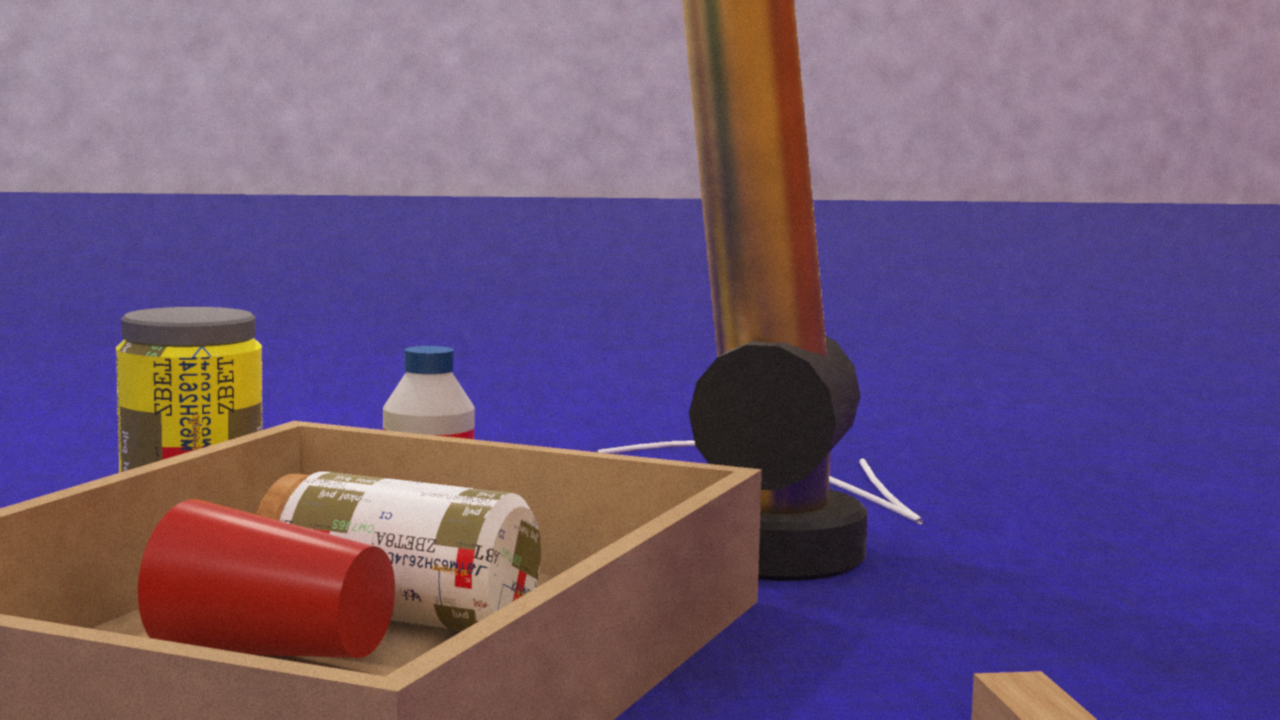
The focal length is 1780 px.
Quick sanity check: pixel <73, 429> more than 1.9 m out from the camera?
no

Quick sanity check: pixel <346, 464> more than 2 m out from the camera?
no

Quick sanity check: the cup near <262, 585> more than 2 m out from the camera?
no

Quick sanity check: pixel <1187, 33> more than 10 m out from the camera?
no

Quick sanity check: the jar near <424, 540> more than 0.4 m out from the camera?
yes

Quick sanity check: pixel <367, 608> more than 1 m out from the camera?
no

Depth estimate for pixel <768, 577>, please. Give it in m. Tell me briefly.
Pixel <768, 577> sits about 1.03 m away.

